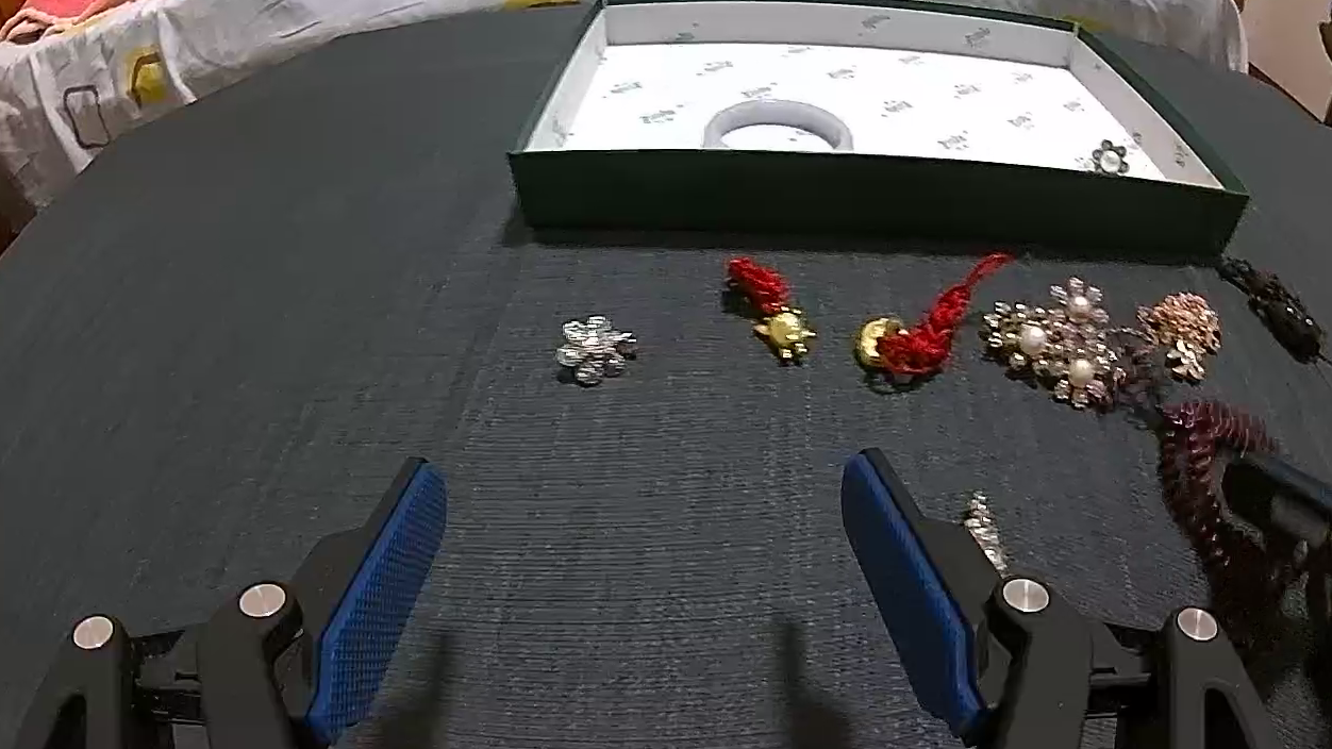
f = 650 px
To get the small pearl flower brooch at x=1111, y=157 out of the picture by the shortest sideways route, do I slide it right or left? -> right
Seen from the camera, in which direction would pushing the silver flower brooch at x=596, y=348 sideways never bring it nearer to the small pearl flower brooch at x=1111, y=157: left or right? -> left
